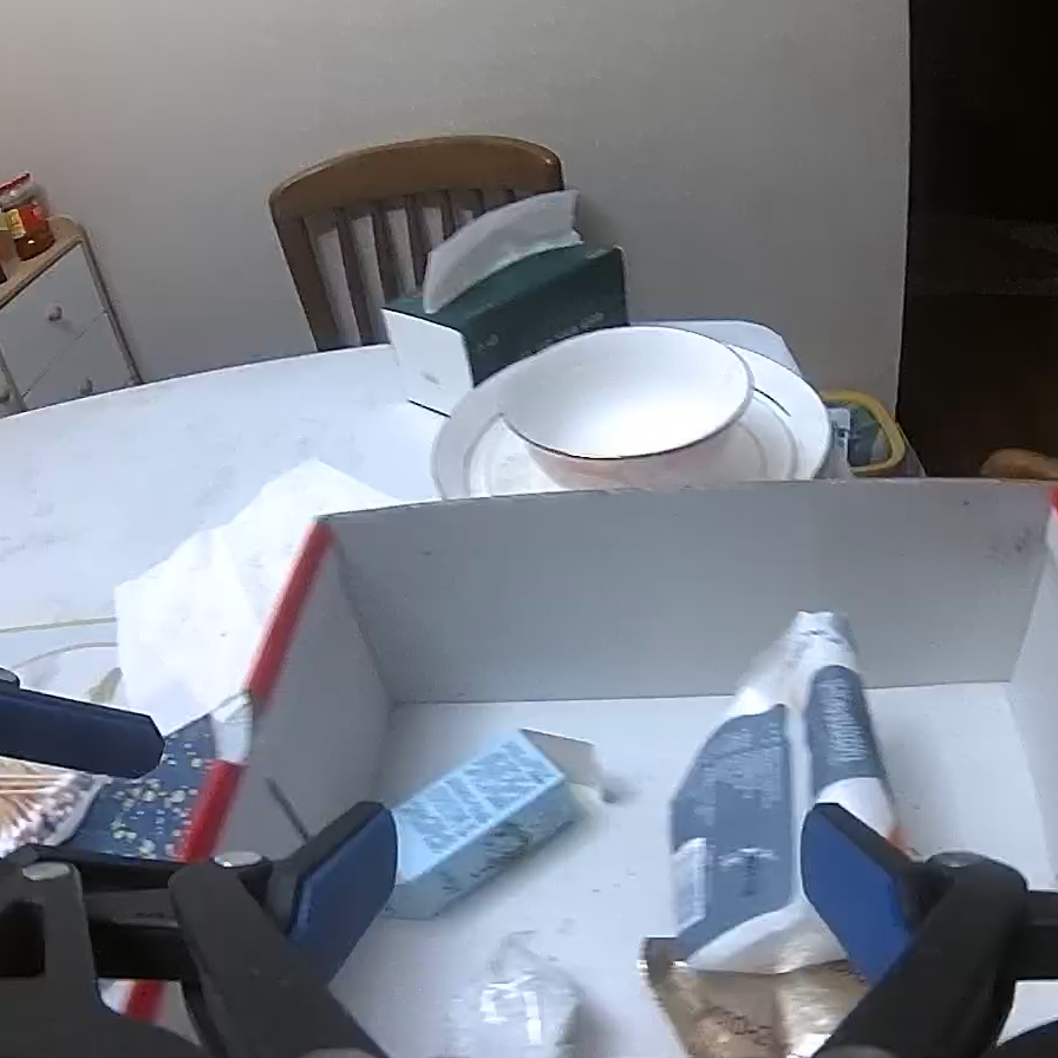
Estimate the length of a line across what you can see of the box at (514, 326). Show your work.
Real size ≈ 16.3 cm
Edge pixels: (399, 362), (625, 292)
Size in the image = √((625 − 399)² + (362 − 292)²) = 237 px
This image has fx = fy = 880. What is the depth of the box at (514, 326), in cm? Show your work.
Distance = focal length × real size / size in the image = 880 × 16.3 / 237 = 60.5 cm
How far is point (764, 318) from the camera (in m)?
1.321
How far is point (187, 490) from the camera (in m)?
0.556
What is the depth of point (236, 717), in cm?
26.0
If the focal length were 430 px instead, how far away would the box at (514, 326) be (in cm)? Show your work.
Distance = focal length × real size / size in the image = 430 × 16.3 / 237 = 29.6 cm
